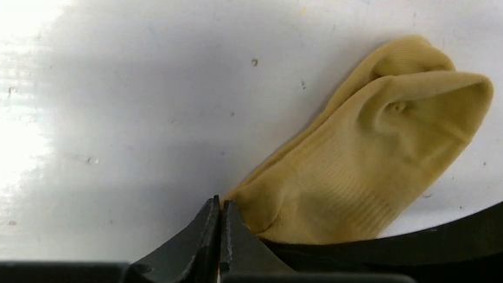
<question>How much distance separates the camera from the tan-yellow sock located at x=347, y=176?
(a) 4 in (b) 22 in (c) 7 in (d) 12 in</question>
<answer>(c) 7 in</answer>
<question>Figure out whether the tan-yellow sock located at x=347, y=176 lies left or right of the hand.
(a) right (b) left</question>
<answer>(a) right</answer>
